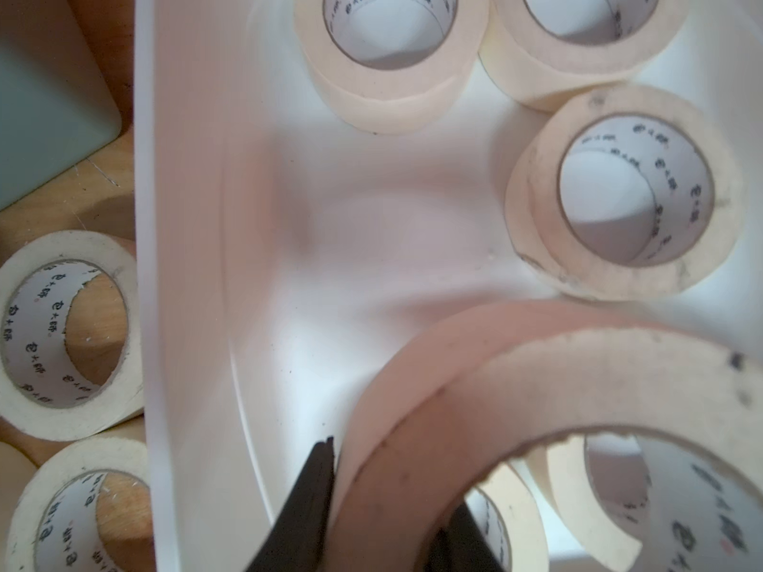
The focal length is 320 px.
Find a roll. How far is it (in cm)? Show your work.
Location: (617, 124)
Opposite edges: (547, 122), (704, 278)
Span in pixels = √((704 - 547)² + (278 - 122)²) = 221 px
Actual span ≈ 8.0 cm
Depth = focal length · actual span / span in pixels = 320 · 8.0 / 221 = 11.6 cm
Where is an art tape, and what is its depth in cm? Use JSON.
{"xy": [541, 66], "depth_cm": 12.2}
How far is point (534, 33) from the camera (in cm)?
12.1
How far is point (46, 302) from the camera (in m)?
0.152
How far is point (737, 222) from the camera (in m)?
0.117
